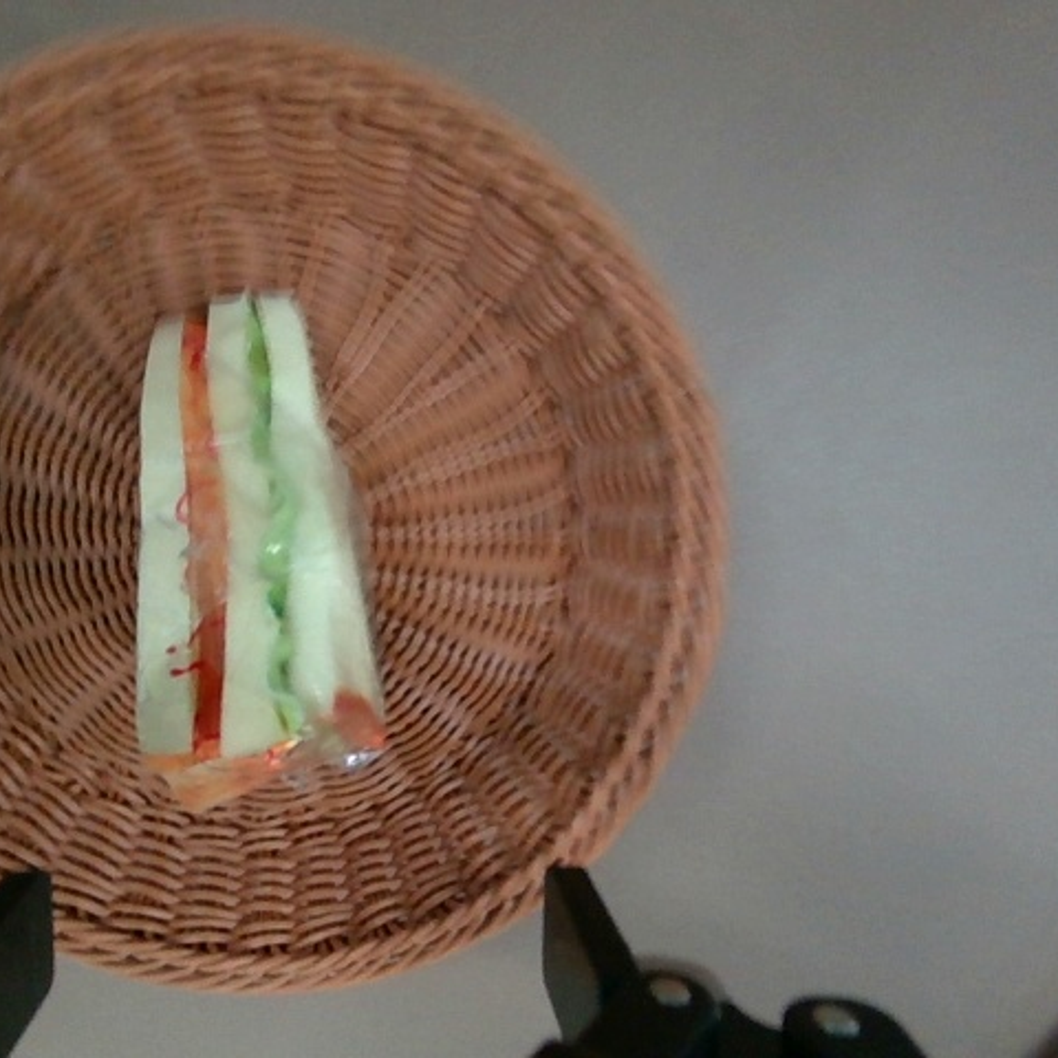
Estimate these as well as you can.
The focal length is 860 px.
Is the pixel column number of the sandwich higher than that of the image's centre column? no
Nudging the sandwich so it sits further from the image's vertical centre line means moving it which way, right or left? left
